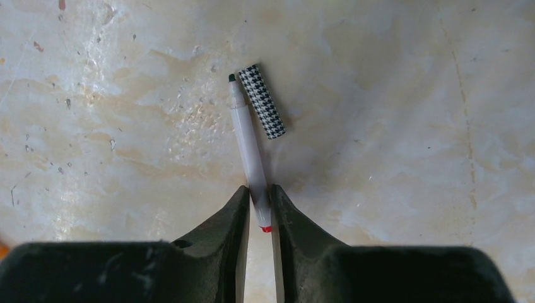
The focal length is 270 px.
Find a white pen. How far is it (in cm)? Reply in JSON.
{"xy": [248, 144], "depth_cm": 13.9}
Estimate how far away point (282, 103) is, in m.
0.134
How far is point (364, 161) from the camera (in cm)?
14.2
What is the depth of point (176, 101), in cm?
13.8
